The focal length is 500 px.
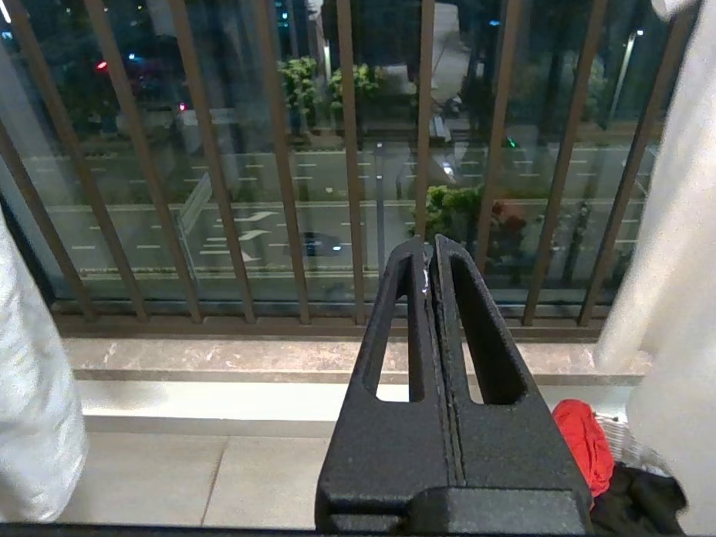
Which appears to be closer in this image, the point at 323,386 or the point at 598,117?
the point at 598,117

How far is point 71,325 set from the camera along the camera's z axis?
51.97 inches

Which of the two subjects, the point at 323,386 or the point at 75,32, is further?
the point at 323,386

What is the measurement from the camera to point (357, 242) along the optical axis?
1099mm

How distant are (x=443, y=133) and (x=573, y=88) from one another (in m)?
0.237

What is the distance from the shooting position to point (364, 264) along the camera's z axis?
3.743 ft

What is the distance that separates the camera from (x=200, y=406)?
1331mm

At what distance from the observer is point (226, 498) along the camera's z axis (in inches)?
49.82

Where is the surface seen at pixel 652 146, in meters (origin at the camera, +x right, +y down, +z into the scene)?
(0.546, -0.225, 0.904)

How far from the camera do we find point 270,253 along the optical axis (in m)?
1.152

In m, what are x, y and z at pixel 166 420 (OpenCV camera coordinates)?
(-0.515, 0.411, 1.385)

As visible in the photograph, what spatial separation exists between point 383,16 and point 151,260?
0.753 metres

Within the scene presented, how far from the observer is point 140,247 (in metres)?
1.179

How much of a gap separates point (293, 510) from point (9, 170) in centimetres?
98.0

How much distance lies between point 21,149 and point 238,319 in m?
0.574

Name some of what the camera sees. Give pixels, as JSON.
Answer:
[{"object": "red cloth", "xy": [582, 445]}]

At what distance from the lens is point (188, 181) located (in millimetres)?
1053
